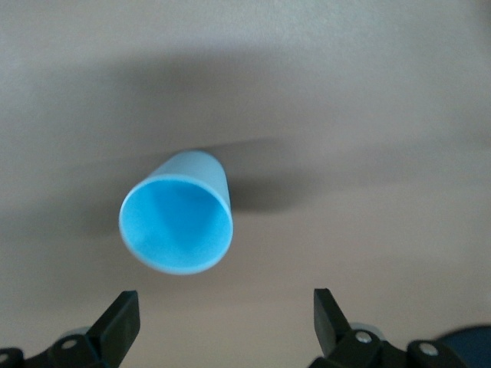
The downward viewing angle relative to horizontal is 65 deg.
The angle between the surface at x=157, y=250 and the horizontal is 81 deg.
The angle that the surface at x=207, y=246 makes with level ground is 88 deg.
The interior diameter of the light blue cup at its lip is 0.070 m.
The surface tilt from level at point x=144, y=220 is 84 deg.
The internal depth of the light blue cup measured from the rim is 0.083 m.
